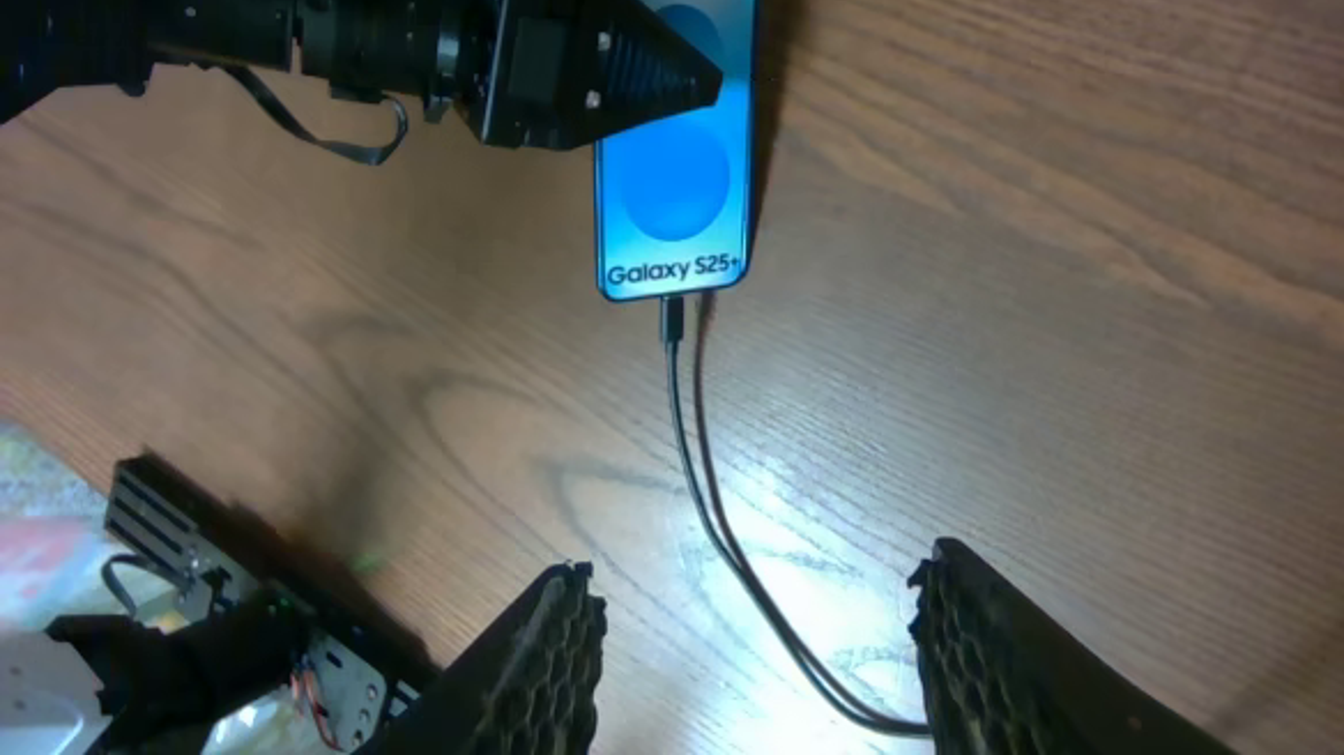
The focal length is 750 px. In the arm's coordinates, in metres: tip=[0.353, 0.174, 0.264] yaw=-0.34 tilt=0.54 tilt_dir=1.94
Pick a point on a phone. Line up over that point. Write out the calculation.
Phone: at (673, 169)
Where the gripper would land: (944, 397)
Offset right in the picture: about -0.118 m
Offset up in the picture: about 0.105 m
Picture right, in the arm's axes = (cos(yaw), sin(yaw)) = (cos(-0.34), sin(-0.34)) = (0.943, -0.333)
Picture up, in the arm's axes = (-sin(yaw), cos(yaw)) = (0.333, 0.943)
Move = offset right * picture right + offset up * picture up = -0.118 * (0.943, -0.333) + 0.105 * (0.333, 0.943) = (-0.076, 0.138) m
New position = tip + move = (0.353, 0.174) + (-0.076, 0.138) = (0.277, 0.312) m
Distance to move = sqrt((-0.076)^2 + 0.138^2) = 0.158 m
Lined up already (within 0.02 m)? 0.158 >= 0.02, so no
